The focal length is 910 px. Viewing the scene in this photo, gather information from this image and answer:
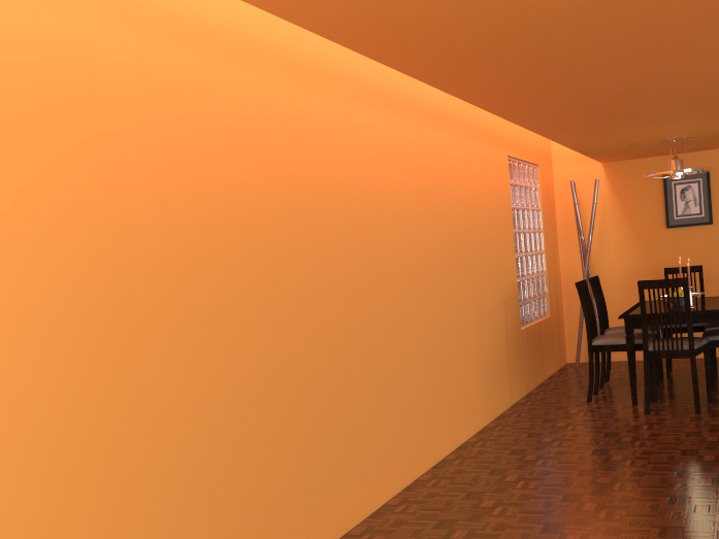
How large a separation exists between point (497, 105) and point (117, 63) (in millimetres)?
2198

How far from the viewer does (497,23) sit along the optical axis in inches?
107

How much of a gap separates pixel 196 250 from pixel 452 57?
1100 millimetres

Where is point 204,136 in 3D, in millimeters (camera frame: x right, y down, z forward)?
(-477, -408, 2837)

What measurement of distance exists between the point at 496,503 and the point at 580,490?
1.26 feet

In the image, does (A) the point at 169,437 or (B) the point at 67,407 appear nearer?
(B) the point at 67,407

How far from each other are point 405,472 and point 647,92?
6.80 ft

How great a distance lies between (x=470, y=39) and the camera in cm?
289

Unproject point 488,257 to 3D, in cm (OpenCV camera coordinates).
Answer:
(82, -8, 586)

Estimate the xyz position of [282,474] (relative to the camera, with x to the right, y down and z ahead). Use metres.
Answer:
(-0.27, 0.71, 3.11)

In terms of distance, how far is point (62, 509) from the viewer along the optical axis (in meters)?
2.11

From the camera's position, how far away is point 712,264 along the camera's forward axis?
7.61 metres

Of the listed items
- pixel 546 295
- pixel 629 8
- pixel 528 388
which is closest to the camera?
pixel 629 8

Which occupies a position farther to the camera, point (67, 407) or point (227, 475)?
point (227, 475)

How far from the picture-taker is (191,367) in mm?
2659

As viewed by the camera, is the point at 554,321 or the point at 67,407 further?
the point at 554,321

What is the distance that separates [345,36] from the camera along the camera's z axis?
2699 millimetres

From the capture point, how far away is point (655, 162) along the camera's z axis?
775 cm

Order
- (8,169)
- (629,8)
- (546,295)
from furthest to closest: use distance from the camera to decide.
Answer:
(546,295) > (629,8) > (8,169)

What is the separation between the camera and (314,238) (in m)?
3.50

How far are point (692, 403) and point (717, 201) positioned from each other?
253 cm

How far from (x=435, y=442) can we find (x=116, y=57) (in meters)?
2.81

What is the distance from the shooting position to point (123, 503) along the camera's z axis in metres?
2.32
